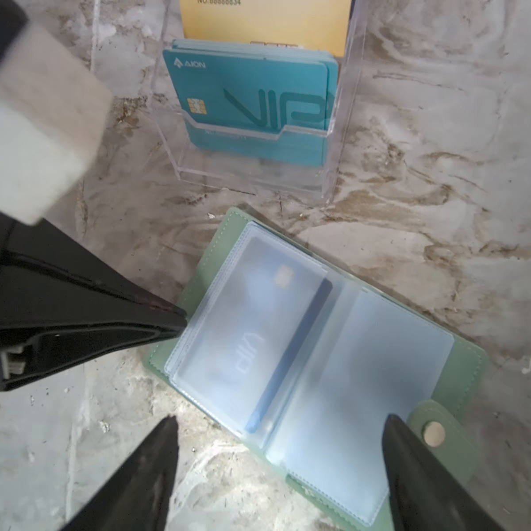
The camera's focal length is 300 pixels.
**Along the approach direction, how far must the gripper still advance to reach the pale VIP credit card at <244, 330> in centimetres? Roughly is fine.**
7 cm

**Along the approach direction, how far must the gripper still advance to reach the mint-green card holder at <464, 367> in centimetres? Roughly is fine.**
5 cm

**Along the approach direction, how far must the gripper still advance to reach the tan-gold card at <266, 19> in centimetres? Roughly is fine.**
12 cm

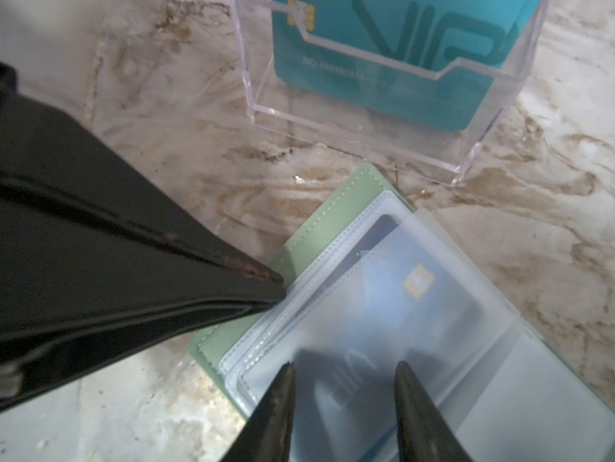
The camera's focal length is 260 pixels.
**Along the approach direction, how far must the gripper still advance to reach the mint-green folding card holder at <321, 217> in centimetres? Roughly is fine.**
4 cm

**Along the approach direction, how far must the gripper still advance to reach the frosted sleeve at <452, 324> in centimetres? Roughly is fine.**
1 cm

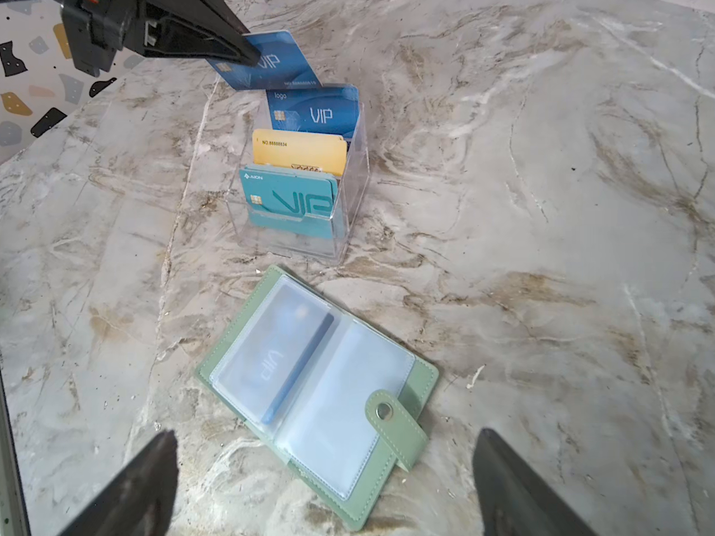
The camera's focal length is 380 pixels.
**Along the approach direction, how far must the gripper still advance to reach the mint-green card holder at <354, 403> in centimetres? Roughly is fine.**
12 cm

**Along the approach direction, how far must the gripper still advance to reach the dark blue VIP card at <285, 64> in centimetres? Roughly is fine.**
23 cm

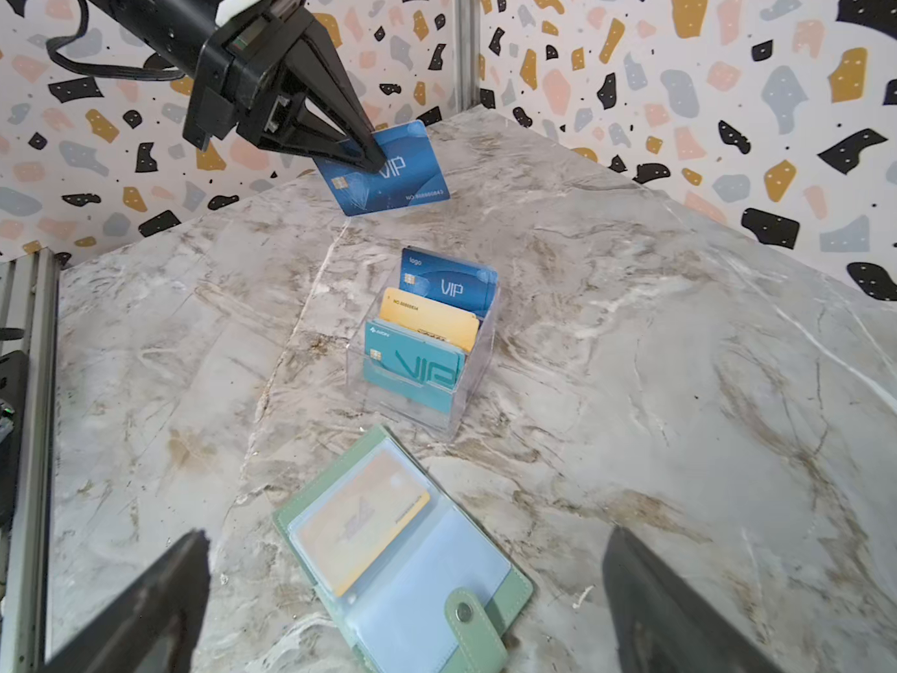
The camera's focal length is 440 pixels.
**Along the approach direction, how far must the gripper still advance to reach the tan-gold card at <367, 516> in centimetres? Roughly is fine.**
15 cm

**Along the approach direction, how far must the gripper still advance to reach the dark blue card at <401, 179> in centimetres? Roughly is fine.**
23 cm

